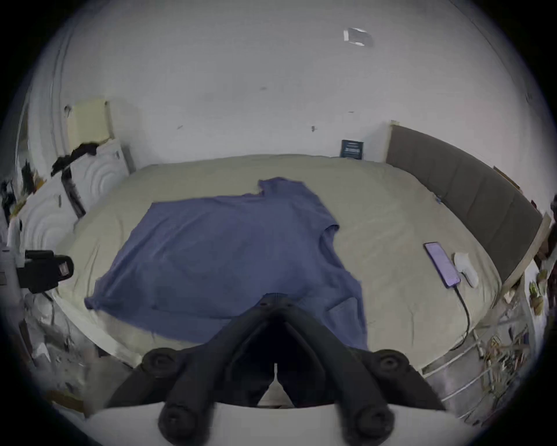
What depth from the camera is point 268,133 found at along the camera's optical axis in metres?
1.028

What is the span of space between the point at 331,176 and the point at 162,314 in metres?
0.778

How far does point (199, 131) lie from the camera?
3.267 ft

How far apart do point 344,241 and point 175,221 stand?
1.639ft

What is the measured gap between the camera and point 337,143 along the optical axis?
3.474 feet

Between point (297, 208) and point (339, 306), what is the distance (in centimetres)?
31.8

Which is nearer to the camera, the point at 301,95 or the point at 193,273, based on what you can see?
the point at 193,273

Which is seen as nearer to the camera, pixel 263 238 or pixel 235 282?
pixel 235 282

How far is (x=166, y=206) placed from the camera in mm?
528

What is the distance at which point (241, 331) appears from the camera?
0.217ft

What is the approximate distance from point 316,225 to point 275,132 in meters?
0.873

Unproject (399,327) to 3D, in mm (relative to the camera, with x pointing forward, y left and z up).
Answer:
(218, -232, -199)

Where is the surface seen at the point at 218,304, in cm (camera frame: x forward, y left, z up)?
(26.2, 10.9, -14.6)

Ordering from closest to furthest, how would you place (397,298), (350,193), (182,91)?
(397,298) < (350,193) < (182,91)

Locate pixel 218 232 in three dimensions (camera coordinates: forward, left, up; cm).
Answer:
(41.9, 16.1, -2.4)

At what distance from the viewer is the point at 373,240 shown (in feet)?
1.318

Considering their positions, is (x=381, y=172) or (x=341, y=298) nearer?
(x=341, y=298)

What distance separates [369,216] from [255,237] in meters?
0.361

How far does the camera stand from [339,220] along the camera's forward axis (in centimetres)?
46.7

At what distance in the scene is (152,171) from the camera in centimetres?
90.4

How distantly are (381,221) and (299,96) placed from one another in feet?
3.091

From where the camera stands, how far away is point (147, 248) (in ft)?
1.186

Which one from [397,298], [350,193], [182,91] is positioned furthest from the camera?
[182,91]
